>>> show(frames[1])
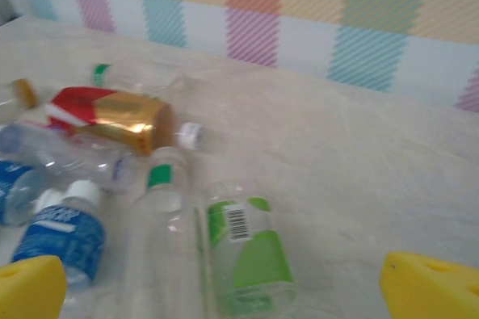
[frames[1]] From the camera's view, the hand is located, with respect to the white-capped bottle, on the right.
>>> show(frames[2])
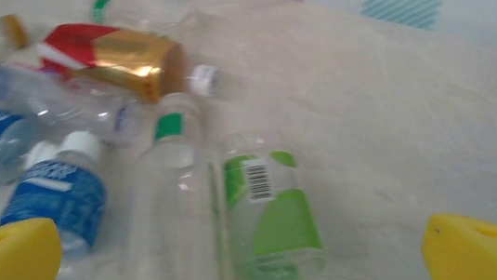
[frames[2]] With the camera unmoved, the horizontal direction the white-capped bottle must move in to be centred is right.
